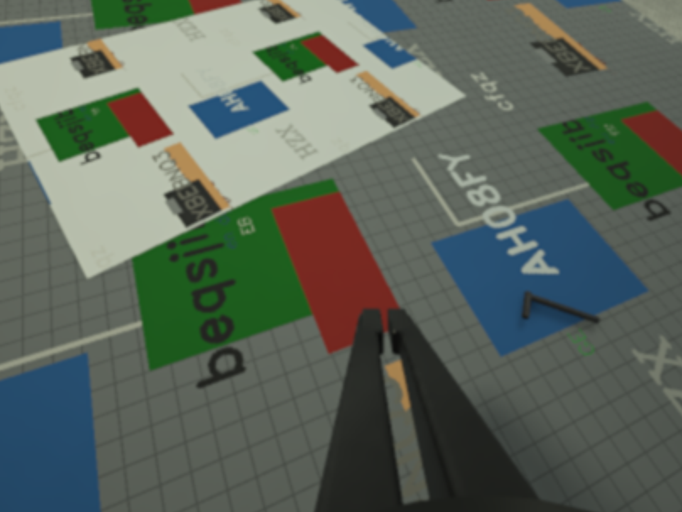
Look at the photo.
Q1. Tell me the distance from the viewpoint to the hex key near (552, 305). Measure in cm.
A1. Depth: 23.4 cm.

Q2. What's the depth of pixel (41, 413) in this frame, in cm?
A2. The depth is 19.2 cm.

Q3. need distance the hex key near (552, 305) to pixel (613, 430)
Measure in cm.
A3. Looks like 6.5 cm.

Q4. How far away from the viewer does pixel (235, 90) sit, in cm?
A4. Looks like 31.7 cm.

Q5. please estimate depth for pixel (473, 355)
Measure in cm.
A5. Estimated at 21.9 cm.

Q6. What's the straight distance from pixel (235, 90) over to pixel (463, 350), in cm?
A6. The distance is about 24.6 cm.

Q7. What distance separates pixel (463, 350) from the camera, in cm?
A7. Roughly 22.0 cm.

